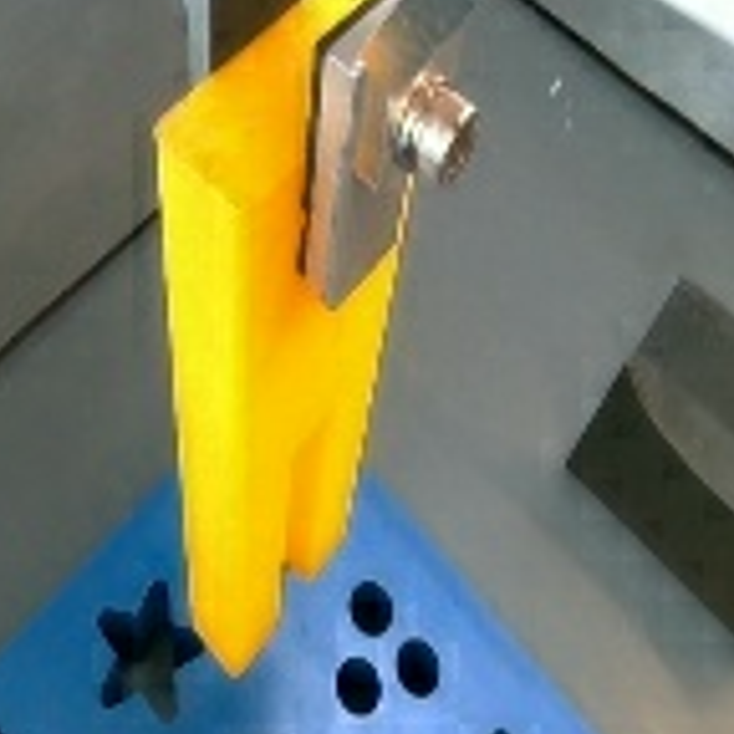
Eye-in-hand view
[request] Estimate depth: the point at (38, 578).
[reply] The depth is 0.371 m.
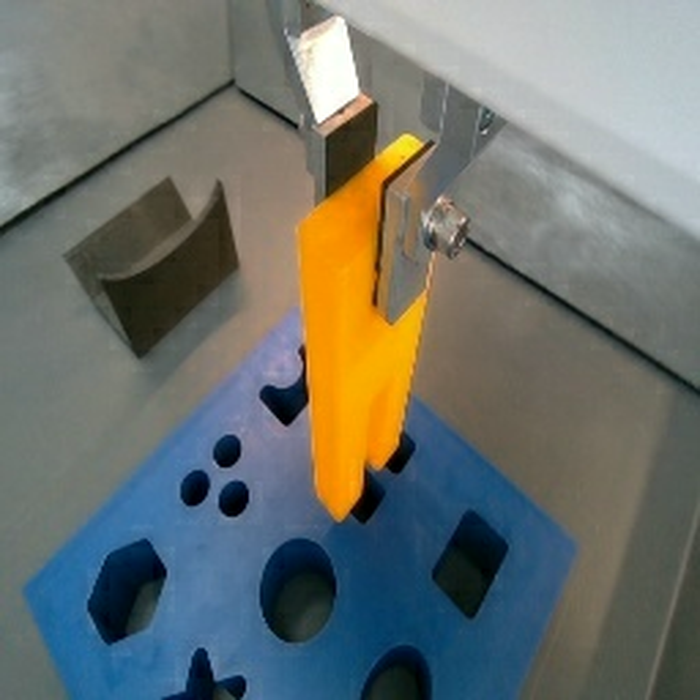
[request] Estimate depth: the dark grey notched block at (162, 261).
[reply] The depth is 0.359 m.
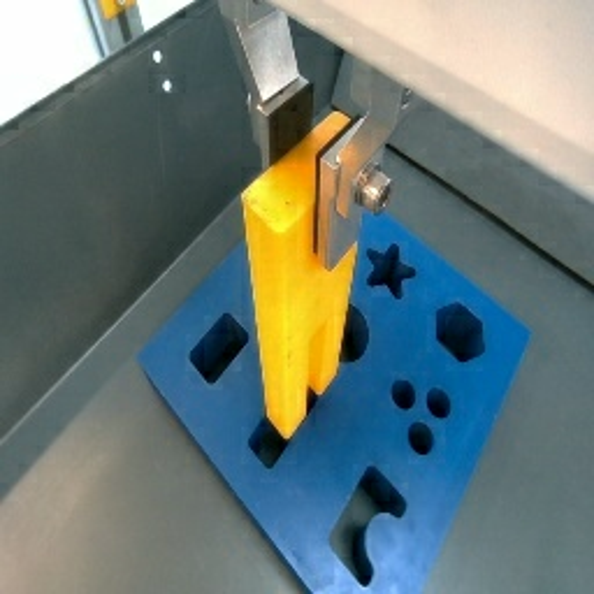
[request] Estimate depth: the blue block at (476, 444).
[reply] The depth is 0.257 m.
